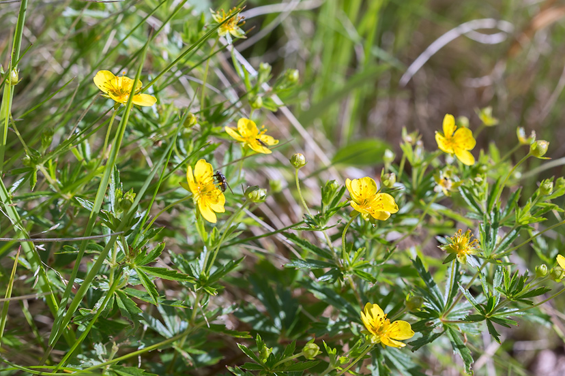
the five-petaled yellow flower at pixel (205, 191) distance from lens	14.5 cm
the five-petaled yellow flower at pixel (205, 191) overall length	1.1 cm
